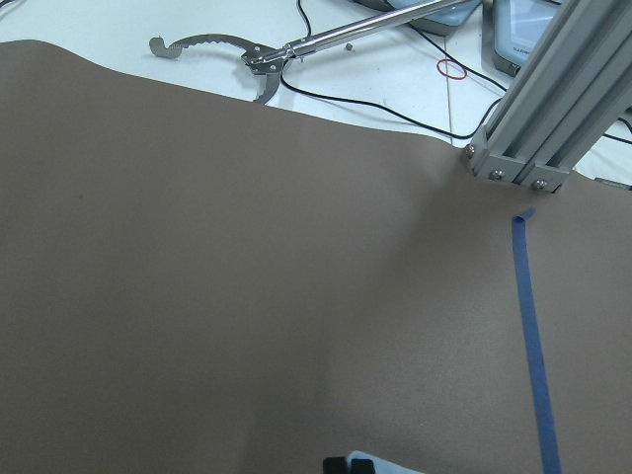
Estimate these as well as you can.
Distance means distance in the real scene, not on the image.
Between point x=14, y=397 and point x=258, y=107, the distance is 23.8 centimeters.
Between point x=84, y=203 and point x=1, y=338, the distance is 8.6 centimeters.
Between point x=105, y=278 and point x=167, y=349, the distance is 5.3 centimeters.
